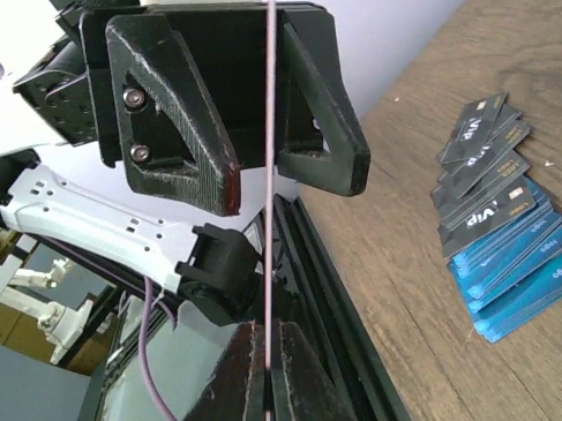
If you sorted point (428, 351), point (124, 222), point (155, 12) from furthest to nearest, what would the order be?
1. point (124, 222)
2. point (428, 351)
3. point (155, 12)

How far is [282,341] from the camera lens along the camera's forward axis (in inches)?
3.31

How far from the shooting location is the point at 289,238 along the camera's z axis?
0.672 meters

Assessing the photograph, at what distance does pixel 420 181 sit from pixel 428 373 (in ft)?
0.700

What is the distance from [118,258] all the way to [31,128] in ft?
0.568

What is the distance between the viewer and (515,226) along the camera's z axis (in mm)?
357

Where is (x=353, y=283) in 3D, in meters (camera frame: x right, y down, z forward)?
(0.077, 0.077, 0.492)

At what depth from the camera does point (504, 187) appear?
15.33 inches

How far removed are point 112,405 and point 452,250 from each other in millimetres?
746

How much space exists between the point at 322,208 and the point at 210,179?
534 mm

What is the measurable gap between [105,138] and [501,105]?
410mm

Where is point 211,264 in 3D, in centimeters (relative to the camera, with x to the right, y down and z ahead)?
(-7.1, 5.5, 46.2)

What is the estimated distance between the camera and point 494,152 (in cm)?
42.2

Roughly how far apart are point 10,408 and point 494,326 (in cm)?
309.6

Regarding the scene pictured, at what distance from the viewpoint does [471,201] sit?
0.413 metres

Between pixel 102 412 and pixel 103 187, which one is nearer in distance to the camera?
pixel 103 187

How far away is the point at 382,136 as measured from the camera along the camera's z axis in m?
0.621

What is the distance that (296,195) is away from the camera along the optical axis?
80.8cm

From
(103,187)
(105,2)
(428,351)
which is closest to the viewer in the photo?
(105,2)

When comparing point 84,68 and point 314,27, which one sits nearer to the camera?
point 314,27

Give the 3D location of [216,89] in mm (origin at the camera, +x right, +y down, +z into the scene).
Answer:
(-26, -49, 177)

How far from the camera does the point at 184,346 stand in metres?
0.747

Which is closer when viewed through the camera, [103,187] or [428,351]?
[428,351]
